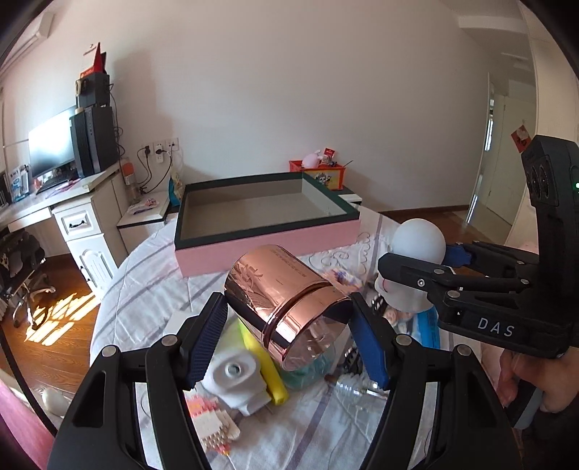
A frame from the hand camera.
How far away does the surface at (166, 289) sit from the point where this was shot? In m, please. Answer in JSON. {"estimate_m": 0.26}
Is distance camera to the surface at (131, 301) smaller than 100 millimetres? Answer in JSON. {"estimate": false}
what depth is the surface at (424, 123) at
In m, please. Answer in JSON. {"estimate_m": 1.59}
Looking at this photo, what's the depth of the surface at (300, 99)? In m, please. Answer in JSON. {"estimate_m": 1.28}
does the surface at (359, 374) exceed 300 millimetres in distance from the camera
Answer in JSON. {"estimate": false}
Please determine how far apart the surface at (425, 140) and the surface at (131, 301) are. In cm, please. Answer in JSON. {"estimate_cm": 238}
